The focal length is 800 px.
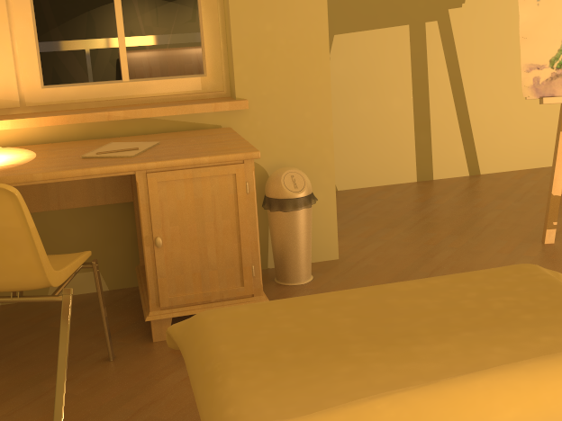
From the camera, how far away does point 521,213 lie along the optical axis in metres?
4.60

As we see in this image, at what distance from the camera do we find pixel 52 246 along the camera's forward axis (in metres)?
3.67

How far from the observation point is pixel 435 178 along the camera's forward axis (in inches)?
219

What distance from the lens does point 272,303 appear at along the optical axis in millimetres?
2312

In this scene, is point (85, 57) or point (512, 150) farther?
point (512, 150)

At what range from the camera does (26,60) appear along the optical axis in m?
3.57

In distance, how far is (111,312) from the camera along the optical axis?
11.5 feet

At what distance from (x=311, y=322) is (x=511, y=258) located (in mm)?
1975

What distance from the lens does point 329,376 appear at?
72.9 inches

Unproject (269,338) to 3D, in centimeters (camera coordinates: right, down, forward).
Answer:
(-3, 33, 208)

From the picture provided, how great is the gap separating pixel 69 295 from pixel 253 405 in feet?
3.57

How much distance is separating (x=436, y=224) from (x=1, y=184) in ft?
8.82

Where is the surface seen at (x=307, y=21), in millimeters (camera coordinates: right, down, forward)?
(124, -880, 3683)

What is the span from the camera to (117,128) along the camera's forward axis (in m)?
3.60

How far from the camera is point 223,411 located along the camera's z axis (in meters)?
1.76

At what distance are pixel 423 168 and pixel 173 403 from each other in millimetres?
3291

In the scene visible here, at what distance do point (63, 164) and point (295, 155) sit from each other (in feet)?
3.93

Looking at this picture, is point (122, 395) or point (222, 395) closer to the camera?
point (222, 395)

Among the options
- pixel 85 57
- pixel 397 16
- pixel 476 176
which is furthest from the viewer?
pixel 476 176

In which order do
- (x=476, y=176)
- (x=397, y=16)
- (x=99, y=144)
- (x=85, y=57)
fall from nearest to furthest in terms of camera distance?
(x=99, y=144) < (x=85, y=57) < (x=397, y=16) < (x=476, y=176)

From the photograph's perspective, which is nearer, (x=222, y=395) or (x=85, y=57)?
(x=222, y=395)

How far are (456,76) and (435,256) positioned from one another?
75.5 inches

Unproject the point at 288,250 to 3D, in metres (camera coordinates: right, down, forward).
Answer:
(0.04, 0.18, 3.63)
